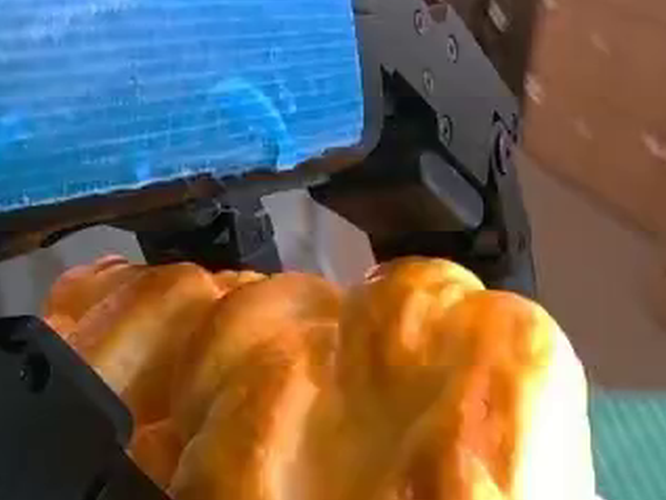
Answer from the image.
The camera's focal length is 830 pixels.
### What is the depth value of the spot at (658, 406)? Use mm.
500 millimetres

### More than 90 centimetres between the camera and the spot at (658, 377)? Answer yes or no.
yes

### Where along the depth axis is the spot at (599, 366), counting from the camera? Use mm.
1731 millimetres

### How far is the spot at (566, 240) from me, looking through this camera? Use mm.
2264 millimetres

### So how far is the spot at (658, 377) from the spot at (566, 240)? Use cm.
63.7 centimetres

